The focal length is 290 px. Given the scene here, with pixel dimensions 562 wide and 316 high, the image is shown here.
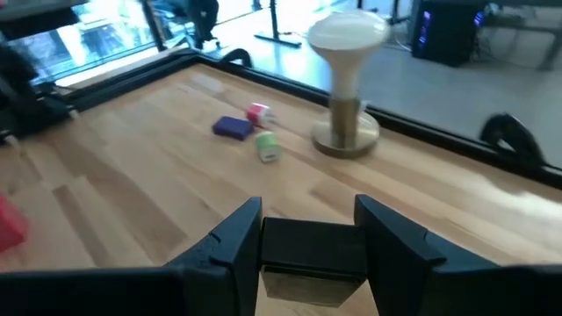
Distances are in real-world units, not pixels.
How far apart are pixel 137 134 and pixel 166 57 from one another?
329 millimetres

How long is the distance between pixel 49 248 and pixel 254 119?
316 mm

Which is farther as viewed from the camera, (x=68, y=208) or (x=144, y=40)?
(x=144, y=40)

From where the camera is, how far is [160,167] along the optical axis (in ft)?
1.398

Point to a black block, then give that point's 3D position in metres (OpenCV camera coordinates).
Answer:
(315, 248), at (0.009, 0.029, 0.088)

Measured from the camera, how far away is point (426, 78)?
236.8 cm

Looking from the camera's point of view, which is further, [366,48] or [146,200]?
[146,200]

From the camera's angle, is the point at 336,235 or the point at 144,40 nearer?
the point at 336,235

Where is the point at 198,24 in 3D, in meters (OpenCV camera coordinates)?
(-0.940, -1.394, 2.969)

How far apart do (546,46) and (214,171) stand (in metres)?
3.142

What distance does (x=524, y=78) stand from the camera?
223.9 cm

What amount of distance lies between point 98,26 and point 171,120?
303.3cm

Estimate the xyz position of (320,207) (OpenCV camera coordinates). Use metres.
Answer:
(0.039, 0.061, 0.343)

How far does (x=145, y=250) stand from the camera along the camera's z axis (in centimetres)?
31.5

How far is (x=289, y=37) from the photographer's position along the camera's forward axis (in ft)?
11.113

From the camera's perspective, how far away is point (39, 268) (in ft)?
1.013

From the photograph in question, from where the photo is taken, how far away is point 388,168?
0.383 meters

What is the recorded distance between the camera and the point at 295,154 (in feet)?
1.390
